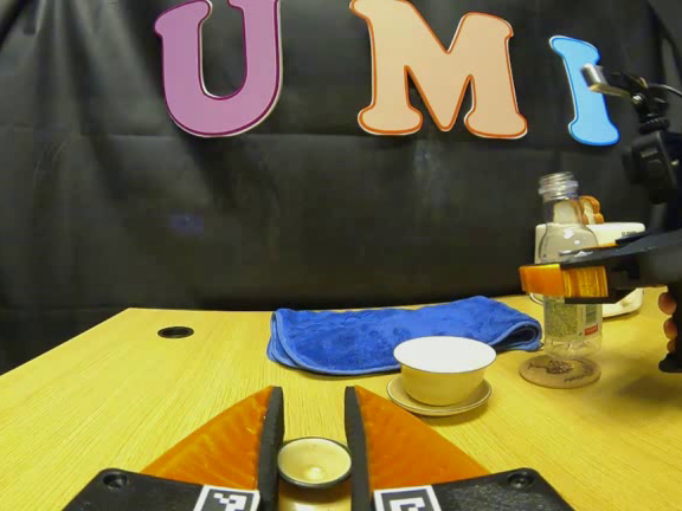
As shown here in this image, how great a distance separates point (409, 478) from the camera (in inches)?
3.24

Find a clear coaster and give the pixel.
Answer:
(560, 372)

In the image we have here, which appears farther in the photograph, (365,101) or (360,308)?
(360,308)

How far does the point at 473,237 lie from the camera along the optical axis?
0.65 meters

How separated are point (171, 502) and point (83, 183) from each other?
0.67 meters

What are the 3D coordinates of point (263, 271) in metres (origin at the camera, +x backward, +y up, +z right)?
(-0.622, -0.031, -0.129)

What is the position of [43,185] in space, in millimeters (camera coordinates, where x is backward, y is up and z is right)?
(-507, 131, -525)

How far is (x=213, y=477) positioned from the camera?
0.08 metres

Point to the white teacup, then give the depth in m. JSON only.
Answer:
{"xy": [444, 362], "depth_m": 0.281}

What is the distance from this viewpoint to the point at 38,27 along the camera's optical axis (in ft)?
1.44

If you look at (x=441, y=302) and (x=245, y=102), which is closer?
(x=245, y=102)

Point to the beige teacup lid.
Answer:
[314,464]

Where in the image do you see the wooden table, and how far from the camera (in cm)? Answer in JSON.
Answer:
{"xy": [92, 419], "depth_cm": 22.9}

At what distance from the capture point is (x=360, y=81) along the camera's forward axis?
58.0cm

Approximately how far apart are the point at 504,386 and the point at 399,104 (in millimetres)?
511

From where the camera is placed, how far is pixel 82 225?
0.55m

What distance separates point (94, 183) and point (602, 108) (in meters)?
1.06

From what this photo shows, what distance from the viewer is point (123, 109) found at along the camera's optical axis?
0.54 m

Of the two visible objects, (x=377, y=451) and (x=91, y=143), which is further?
(x=91, y=143)

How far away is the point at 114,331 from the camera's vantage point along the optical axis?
0.47 meters

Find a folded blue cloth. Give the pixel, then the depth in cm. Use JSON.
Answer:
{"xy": [388, 334], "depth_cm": 42.2}

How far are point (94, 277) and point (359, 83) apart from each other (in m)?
0.61
